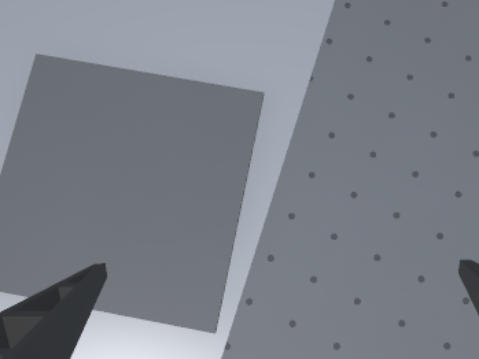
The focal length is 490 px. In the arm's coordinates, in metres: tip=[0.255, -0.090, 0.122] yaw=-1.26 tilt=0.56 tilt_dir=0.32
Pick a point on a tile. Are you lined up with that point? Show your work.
Tile: pixel (122, 189)
Spot straight below the gripper: (283, 271)
Error right in the image: about -0.056 m
Error up in the image: about 0.028 m
Image right, in the arm's axes = (cos(yaw), sin(yaw)) = (cos(-1.26), sin(-1.26)) = (0.306, -0.952)
Image up, in the arm's axes = (-sin(yaw), cos(yaw)) = (0.952, 0.306)
Move = error right * image right + error up * image up = -0.056 * (0.306, -0.952) + 0.028 * (0.952, 0.306) = (0.010, 0.062) m
Goal = tip + move = (0.255, -0.090) + (0.010, 0.062) = (0.265, -0.028) m
Distance to move = sqrt(0.010^2 + 0.062^2) = 0.063 m
Lined up (within 0.02 m)? 0.063 >= 0.02, so no
